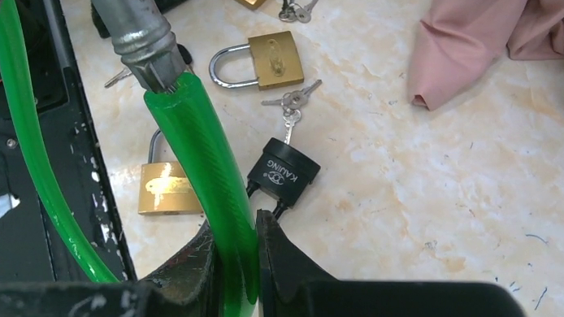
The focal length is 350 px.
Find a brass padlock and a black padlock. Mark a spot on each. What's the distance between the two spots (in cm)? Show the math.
Brass padlock: at (278, 69), depth ~ 38.3 cm
Black padlock: at (283, 172), depth ~ 32.9 cm
Difference across the image ~ 11.1 cm
Depth difference = 38.3 - 32.9 = 5.4 cm
Total distance = sqrt(difference across the image**2 + depth difference**2) = sqrt(11.1**2 + 5.4**2) = 12.3 cm
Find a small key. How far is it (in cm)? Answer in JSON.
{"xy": [302, 12], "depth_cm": 42.4}
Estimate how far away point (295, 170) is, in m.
0.33
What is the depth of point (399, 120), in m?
0.37
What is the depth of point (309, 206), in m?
0.34
